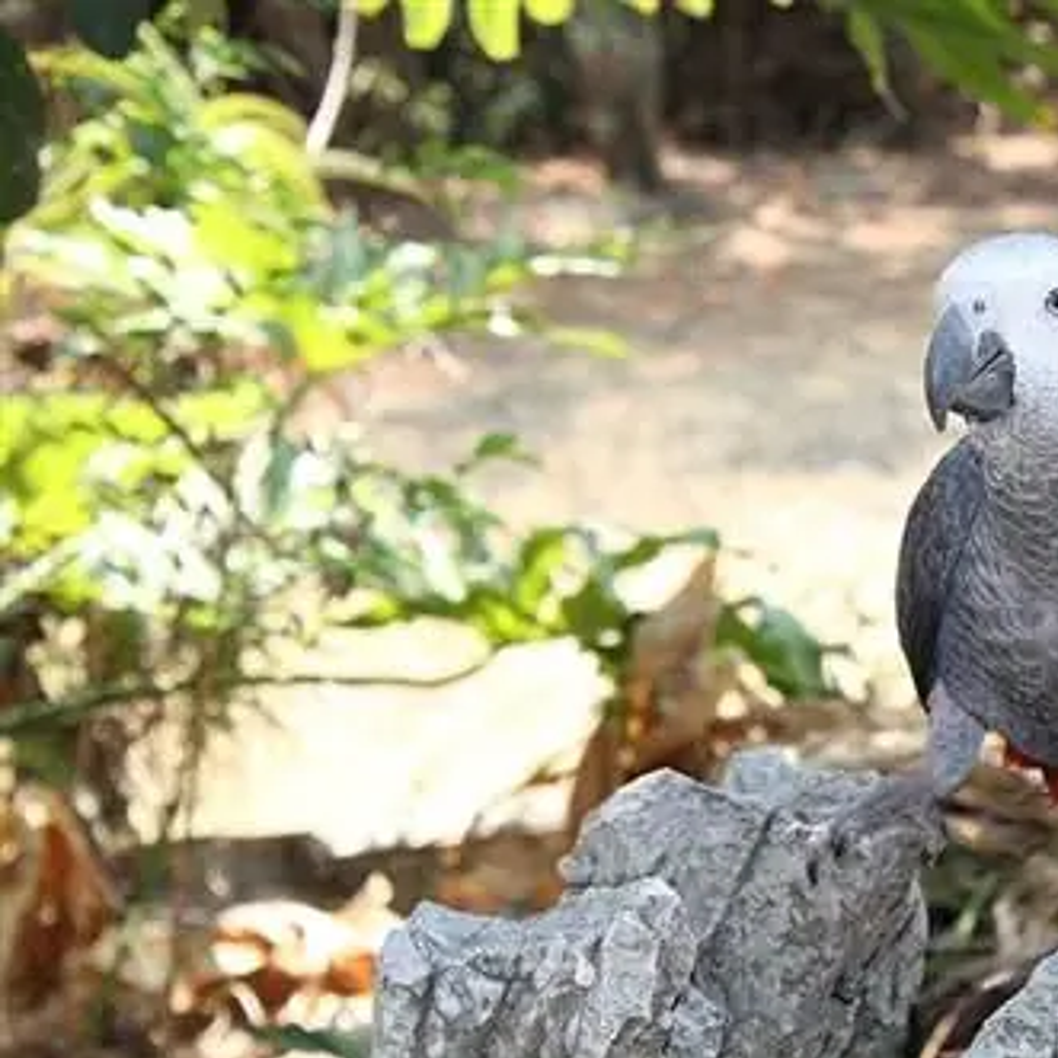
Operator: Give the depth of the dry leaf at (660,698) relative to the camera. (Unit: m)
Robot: ~2.06 m.
